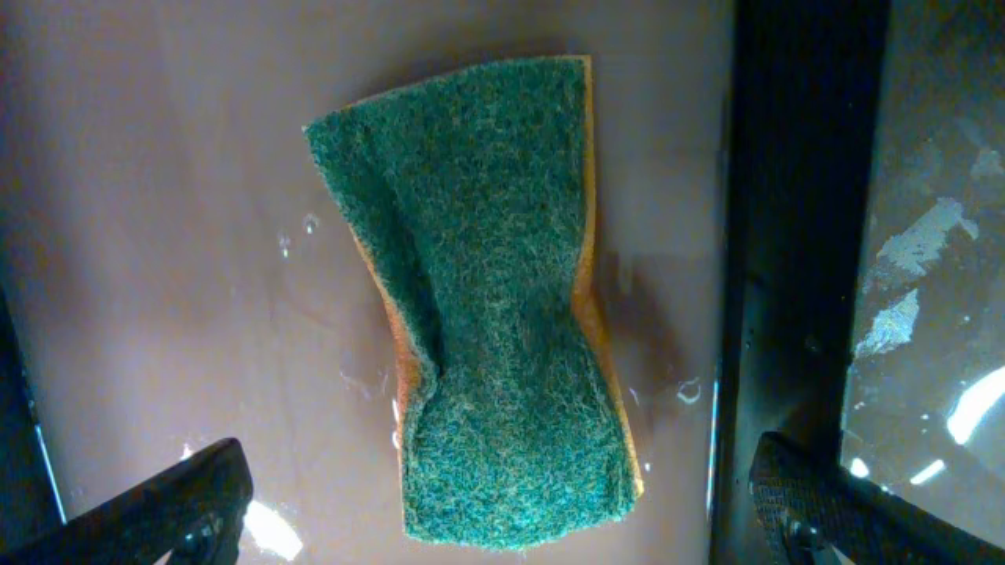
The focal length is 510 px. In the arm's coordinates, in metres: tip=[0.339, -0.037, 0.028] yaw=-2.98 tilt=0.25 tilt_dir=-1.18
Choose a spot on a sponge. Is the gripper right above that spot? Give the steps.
Sponge: at (456, 157)
Where the gripper would land: (502, 448)
Gap right in the image: about -0.009 m
Gap up in the image: about 0.056 m
Image right, in the arm's axes = (cos(yaw), sin(yaw)) = (cos(-2.98), sin(-2.98)) = (-0.987, -0.161)
Image up, in the arm's axes = (-sin(yaw), cos(yaw)) = (0.161, -0.987)
Move = gap right * image right + gap up * image up = -0.009 * (-0.987, -0.161) + 0.056 * (0.161, -0.987) = (0.018, -0.054) m
Target = tip + move = (0.339, -0.037) + (0.018, -0.054) = (0.357, -0.091) m
Distance to move = sqrt(0.018^2 + (-0.054)^2) = 0.057 m
Lined up (within 0.02 m)? 0.057 >= 0.02, so no
